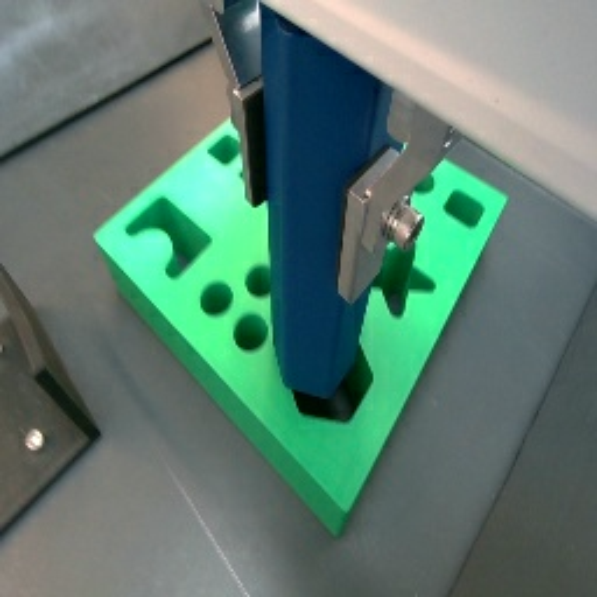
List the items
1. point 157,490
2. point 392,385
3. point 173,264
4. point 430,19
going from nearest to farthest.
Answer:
point 430,19, point 392,385, point 157,490, point 173,264

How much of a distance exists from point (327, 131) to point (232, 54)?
0.042 meters

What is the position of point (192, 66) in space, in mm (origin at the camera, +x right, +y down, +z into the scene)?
(-130, -227, 472)

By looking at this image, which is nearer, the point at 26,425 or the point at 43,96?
the point at 26,425

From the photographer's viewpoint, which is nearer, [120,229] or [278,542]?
[278,542]

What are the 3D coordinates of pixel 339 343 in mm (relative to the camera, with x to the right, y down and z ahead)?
(24, 18, 187)

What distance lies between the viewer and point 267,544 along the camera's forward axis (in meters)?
0.221

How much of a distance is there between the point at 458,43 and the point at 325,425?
0.164 meters

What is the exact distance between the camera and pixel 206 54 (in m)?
0.485

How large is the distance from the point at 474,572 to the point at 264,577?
4.71 inches

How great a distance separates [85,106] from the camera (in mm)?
422

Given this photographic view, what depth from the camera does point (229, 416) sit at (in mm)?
253

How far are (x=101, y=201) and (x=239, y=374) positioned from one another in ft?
0.775

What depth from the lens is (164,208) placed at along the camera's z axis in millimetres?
296

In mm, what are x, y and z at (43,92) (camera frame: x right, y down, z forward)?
(-278, -173, 402)

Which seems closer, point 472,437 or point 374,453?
point 374,453

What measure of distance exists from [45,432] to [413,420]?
25.5cm

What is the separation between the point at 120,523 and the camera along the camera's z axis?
8.92 inches

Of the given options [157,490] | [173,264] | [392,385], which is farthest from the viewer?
[173,264]

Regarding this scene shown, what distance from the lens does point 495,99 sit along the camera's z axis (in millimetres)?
64

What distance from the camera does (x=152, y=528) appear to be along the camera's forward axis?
0.739 ft

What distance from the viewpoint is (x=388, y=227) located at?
12.1 cm

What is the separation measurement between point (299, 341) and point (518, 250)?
0.250 meters
